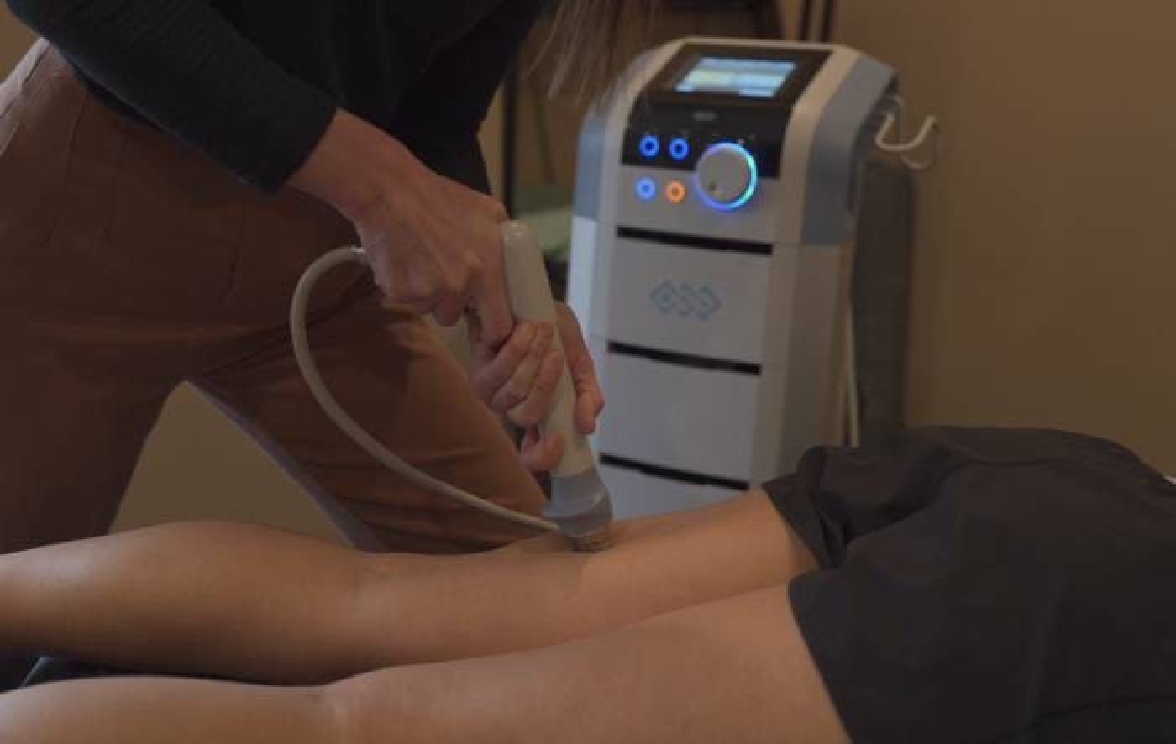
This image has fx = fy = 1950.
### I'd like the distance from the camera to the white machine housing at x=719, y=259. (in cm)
approx. 292.6 cm

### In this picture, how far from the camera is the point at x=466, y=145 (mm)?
approx. 2215 mm

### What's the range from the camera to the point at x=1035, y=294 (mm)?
approx. 3663 mm

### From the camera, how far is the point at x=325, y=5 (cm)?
approx. 194.7 cm

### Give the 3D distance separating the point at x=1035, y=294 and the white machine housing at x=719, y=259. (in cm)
approx. 97.9 cm

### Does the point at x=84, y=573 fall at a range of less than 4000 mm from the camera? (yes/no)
yes

